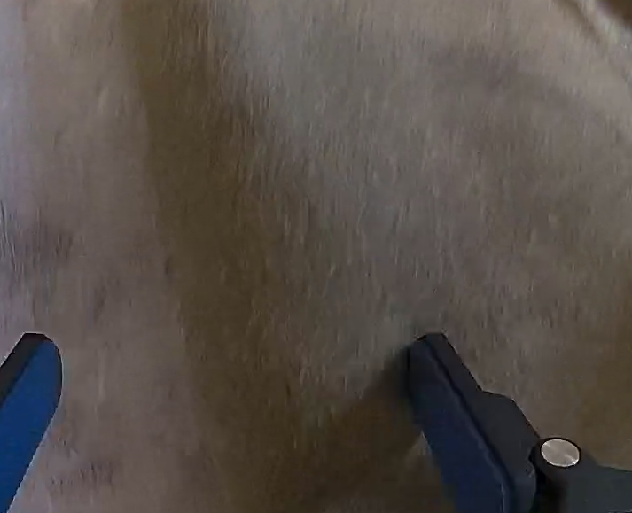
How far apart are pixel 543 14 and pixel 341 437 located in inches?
6.56

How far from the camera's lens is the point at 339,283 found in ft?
0.458

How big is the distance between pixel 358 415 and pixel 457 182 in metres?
0.071

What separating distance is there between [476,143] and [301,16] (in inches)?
2.55

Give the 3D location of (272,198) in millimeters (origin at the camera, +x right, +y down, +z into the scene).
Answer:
(-11, -15, 137)

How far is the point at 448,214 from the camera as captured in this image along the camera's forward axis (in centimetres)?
15.3

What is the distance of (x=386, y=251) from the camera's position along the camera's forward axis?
145 millimetres

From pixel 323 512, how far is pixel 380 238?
0.074m

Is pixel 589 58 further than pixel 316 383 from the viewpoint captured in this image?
Yes

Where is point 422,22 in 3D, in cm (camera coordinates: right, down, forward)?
(3.6, -7.3, 16.2)

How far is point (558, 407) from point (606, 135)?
0.325ft

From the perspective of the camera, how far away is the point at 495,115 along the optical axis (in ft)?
0.542

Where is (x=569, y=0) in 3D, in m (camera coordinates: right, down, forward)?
(0.110, -0.101, 0.194)

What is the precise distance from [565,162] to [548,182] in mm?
12

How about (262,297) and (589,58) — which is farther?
(589,58)

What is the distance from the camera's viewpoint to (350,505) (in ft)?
0.447

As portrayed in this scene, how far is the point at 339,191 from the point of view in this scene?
142 mm

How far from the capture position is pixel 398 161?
0.150 m

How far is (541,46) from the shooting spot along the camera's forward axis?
179 millimetres

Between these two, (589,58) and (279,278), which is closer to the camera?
(279,278)

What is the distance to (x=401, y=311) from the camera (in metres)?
0.144
